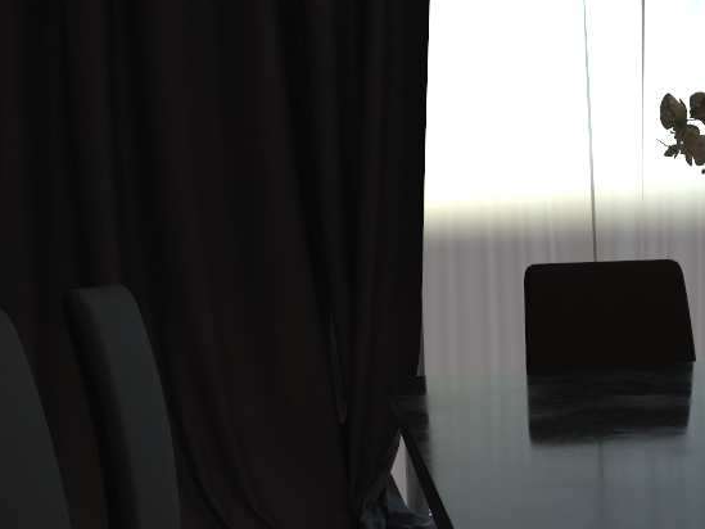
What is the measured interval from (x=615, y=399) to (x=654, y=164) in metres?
2.63

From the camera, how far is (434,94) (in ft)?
13.3

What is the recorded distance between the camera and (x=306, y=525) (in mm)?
3844

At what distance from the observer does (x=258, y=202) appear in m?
3.82

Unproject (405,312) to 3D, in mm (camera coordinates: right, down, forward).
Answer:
(184, 166, 3933)

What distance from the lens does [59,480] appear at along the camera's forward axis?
3.93 feet

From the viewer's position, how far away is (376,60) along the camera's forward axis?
3.83 meters

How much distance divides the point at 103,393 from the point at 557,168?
285 centimetres

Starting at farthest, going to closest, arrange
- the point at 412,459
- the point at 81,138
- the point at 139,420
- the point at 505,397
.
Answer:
the point at 81,138 > the point at 505,397 > the point at 139,420 > the point at 412,459

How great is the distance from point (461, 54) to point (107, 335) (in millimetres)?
2735

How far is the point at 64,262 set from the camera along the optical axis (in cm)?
376

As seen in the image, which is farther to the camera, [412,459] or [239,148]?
[239,148]

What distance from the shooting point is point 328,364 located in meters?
3.93

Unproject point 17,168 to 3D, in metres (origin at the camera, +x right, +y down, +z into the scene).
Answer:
(-1.01, -0.30, 3.65)

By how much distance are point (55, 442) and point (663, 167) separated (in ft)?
7.59

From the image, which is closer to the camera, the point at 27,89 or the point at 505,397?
the point at 505,397

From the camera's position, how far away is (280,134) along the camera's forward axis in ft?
12.5

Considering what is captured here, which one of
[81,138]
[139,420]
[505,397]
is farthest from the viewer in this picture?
[81,138]

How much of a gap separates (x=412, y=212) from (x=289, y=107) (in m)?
0.55

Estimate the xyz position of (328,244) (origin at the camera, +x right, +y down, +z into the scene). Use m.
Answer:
(-0.08, -0.07, 3.87)

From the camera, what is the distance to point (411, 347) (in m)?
3.91

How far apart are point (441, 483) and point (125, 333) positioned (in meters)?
0.69

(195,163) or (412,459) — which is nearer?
(412,459)
